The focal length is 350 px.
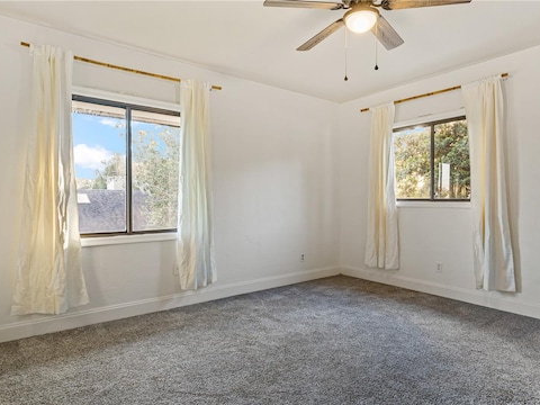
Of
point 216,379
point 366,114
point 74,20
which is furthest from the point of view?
point 366,114

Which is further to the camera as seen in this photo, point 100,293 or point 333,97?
point 333,97

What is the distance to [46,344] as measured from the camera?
294cm

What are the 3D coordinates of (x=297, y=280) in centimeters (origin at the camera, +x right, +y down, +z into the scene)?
(40, 113, 504)

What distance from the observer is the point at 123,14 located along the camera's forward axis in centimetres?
298

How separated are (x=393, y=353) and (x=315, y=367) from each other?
666mm

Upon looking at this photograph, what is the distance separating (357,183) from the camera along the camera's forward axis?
531 cm

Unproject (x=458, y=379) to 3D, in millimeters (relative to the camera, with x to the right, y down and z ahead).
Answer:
(1258, 1181, 2289)

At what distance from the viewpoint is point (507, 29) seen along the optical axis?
3099 millimetres

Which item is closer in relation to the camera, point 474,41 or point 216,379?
point 216,379

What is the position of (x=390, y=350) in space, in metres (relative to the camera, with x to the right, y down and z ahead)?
(0.97, 1.18, 2.76)

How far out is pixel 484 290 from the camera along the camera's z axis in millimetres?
3842

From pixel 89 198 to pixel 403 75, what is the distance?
3871 mm

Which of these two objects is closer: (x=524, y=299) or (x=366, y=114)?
(x=524, y=299)

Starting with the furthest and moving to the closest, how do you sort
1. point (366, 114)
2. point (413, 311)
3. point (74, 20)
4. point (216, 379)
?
point (366, 114) → point (413, 311) → point (74, 20) → point (216, 379)

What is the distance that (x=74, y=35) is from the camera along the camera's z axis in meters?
3.35

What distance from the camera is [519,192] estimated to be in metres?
3.58

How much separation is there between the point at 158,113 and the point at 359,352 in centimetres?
315

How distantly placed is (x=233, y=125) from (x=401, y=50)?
209cm

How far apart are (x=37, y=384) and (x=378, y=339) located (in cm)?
254

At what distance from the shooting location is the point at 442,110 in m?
4.25

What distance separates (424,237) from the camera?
14.7 feet

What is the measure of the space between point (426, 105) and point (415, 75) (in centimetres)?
40
